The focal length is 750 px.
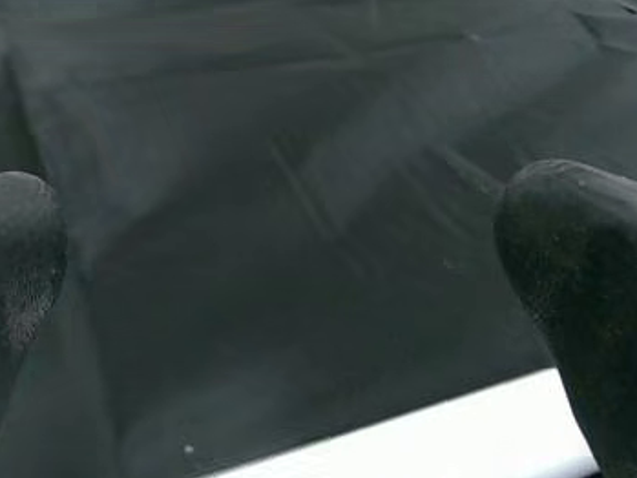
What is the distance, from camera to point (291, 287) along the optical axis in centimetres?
34.2

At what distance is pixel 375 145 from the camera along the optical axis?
0.455m

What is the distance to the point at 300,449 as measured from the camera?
10.24 inches

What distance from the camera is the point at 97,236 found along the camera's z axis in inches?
14.05

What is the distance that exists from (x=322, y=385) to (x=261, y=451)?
4.0 centimetres

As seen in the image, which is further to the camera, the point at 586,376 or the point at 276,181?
the point at 276,181

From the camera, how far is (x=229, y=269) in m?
0.347

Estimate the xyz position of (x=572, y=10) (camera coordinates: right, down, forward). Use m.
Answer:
(0.229, -0.209, 0.684)

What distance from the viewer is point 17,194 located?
0.275ft

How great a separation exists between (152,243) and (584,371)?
291mm

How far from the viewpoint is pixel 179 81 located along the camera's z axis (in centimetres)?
49.2

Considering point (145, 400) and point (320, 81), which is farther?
point (320, 81)

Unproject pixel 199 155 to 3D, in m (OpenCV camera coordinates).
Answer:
(-0.069, -0.048, 0.423)

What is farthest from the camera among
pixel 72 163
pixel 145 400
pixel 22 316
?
pixel 72 163

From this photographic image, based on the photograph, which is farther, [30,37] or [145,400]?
[30,37]

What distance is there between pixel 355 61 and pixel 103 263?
10.79 inches

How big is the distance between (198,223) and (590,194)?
0.989 feet

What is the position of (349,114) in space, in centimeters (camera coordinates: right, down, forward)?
(2.0, -8.1, 48.0)

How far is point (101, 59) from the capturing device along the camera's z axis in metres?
0.484

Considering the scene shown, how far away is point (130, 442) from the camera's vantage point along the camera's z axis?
0.259 m

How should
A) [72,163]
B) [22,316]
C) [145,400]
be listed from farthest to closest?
[72,163] > [145,400] > [22,316]

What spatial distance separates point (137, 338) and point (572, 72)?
418 millimetres

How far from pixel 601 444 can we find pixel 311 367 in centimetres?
21.7
